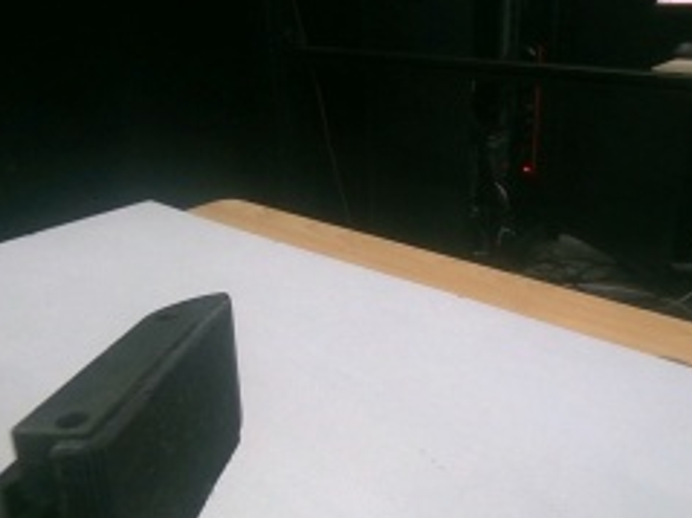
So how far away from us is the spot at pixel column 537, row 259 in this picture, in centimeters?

211.8 cm.

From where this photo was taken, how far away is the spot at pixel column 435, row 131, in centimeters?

153.9 cm.

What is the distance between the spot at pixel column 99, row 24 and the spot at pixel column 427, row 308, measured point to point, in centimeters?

98.0 cm.

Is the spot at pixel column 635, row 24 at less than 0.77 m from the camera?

Nope.

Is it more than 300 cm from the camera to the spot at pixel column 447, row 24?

Nope.

